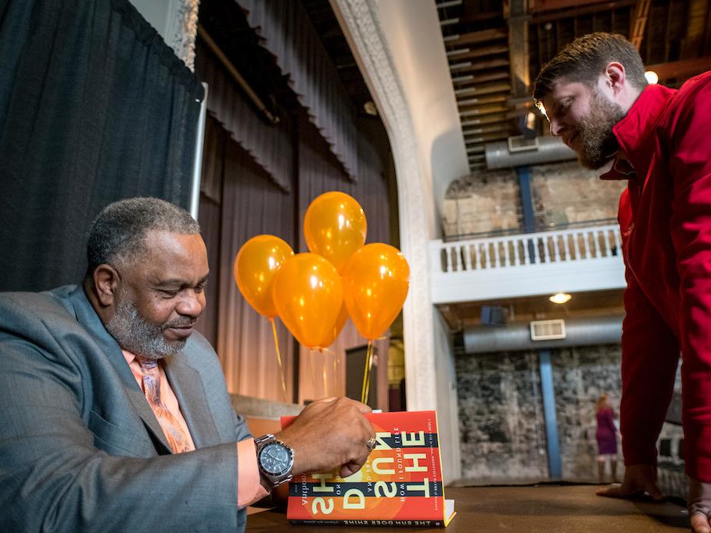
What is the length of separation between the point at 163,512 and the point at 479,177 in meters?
10.1

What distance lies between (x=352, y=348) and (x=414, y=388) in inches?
38.6

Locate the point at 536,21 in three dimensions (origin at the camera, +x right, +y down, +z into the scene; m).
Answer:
(2.25, -3.05, 6.62)

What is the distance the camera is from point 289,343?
26.8 ft

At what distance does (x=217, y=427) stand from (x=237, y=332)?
705cm

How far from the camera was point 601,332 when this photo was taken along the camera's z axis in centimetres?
865

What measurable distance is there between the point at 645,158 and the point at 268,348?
24.9ft

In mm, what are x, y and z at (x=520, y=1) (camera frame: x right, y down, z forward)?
(1836, -2942, 5917)

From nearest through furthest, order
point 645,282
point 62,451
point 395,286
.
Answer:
point 62,451, point 645,282, point 395,286

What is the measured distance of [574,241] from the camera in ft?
24.3

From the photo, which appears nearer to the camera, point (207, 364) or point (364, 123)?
point (207, 364)

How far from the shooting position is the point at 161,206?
1200 millimetres

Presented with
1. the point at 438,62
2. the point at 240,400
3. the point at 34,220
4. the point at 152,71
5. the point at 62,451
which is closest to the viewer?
the point at 62,451

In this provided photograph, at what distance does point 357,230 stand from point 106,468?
2569mm

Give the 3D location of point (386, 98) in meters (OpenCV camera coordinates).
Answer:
(0.34, -1.85, 5.89)

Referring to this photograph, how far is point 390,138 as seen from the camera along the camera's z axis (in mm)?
6630

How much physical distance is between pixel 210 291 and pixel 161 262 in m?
7.18

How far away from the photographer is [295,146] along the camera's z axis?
817 cm

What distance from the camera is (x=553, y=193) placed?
9811 mm

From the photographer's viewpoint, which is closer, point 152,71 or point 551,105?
point 551,105

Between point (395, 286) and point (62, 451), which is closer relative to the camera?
point (62, 451)

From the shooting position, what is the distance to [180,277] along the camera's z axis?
117 centimetres

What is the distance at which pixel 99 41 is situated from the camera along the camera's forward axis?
2.08 m
